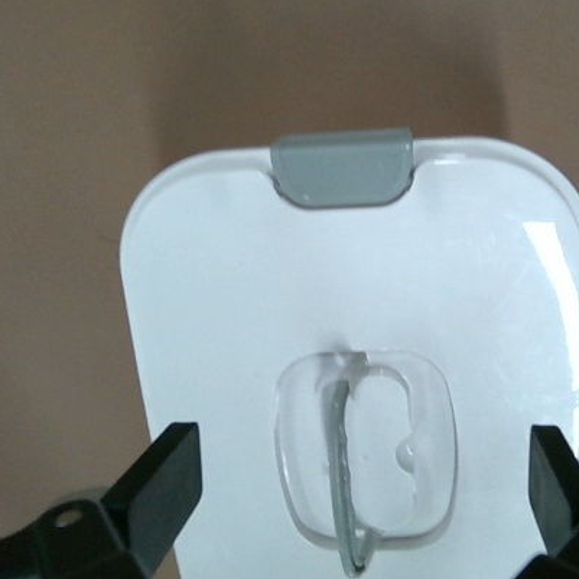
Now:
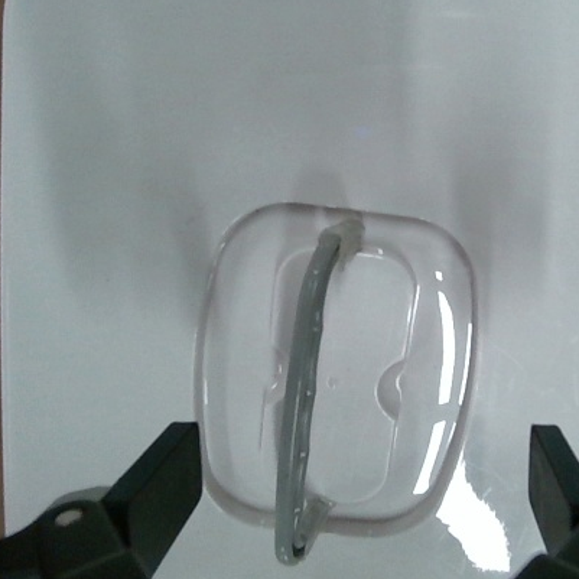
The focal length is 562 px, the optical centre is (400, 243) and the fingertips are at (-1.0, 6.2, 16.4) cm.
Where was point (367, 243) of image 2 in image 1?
[371, 367]
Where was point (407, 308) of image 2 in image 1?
[405, 404]
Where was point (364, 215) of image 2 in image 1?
[366, 353]
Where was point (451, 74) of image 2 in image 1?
[403, 258]
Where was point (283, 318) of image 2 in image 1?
[325, 418]
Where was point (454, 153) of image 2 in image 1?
[415, 307]
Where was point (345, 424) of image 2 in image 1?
[379, 480]
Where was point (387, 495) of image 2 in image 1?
[416, 520]
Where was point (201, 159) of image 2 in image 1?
[255, 337]
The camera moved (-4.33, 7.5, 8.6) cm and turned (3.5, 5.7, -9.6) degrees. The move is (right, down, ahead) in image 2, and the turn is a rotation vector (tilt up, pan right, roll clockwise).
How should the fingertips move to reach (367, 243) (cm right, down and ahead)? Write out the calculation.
Match in image 1: (371, 367)
Lens distortion: small
With the camera's turn undone = (371, 367) rotated by (-3.5, -5.7, 9.6) degrees = (290, 394)
Disparity in y = 394 - 243 = 151 px
Pixels from centre = 394 - 243 = 151 px
Depth = (focal length * move down - pixels from centre * move ahead) / disparity = (562 * 7.5 - 151 * 8.6) / 151 = (4215 - 1298.6) / 151 = 2916.4 / 151 = 19.3 cm
Right of the camera = (x - centre x) * depth / focal length = (367 - 400) * 19.3 / 562 = -1.1 cm
Down from the camera = (y - centre y) * depth / focal length = (243 - 243) * 19.3 / 562 = 0.0 cm
From the fingertips = (right, down, depth) - fingertips = (-1.1, 0.0, 19.3) - (-1.0, 6.2, 16.4) = (-0.1, -6.2, 2.9) cm
If I closed now, would that point be between the fingertips? no
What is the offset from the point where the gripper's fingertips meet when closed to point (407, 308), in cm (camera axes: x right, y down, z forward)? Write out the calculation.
Match in image 1: (405, 404)
Lens distortion: small
With the camera's turn undone = (405, 404) rotated by (-3.5, -5.7, 9.6) degrees = (318, 437)
Disparity in y = 437 - 308 = 129 px
Pixels from centre = 437 - 243 = 194 px
Depth = (focal length * move down - pixels from centre * move ahead) / disparity = (562 * 7.5 - 194 * 8.6) / 129 = (4215 - 1668.4) / 129 = 2546.6 / 129 = 19.7 cm
Right of the camera = (x - centre x) * depth / focal length = (407 - 400) * 19.7 / 562 = 0.2 cm
Down from the camera = (y - centre y) * depth / focal length = (308 - 243) * 19.7 / 562 = 2.3 cm
From the fingertips = (right, down, depth) - fingertips = (0.2, 2.3, 19.7) - (-1.0, 6.2, 16.4) = (1.2, -3.9, 3.3) cm
If I closed now, would that point be between the fingertips? no
